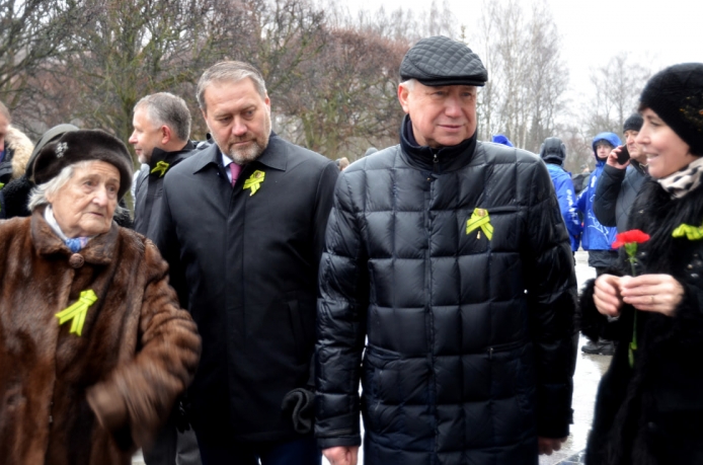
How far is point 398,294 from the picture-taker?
275 cm

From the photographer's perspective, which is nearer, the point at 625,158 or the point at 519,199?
the point at 519,199

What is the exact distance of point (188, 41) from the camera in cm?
1926

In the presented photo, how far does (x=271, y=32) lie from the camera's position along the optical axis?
949 inches

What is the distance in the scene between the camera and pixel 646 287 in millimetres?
2491

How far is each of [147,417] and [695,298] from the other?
1749mm

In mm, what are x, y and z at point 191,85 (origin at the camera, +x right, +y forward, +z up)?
(-3840, 19248, 3536)

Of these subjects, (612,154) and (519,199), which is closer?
(519,199)

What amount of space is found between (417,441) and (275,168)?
126cm

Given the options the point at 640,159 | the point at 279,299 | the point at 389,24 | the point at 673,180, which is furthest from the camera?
the point at 389,24

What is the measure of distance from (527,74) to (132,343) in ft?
124

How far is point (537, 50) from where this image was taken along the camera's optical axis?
38.4 meters

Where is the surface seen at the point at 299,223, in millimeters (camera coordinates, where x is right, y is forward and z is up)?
(-212, 3258, 37)

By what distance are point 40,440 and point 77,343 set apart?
33 cm

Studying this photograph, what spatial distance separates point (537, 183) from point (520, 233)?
189 mm

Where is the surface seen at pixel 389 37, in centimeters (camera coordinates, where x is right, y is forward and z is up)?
(174, 3671, 892)

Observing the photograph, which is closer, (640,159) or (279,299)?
(279,299)

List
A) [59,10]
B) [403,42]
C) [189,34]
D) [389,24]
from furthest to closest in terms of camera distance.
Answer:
[389,24], [403,42], [189,34], [59,10]

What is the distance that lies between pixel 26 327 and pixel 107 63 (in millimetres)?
15170

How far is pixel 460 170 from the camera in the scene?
2.80 m

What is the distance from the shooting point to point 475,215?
2.74 meters

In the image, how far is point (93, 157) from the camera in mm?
2912

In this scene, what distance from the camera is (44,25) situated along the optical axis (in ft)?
51.7
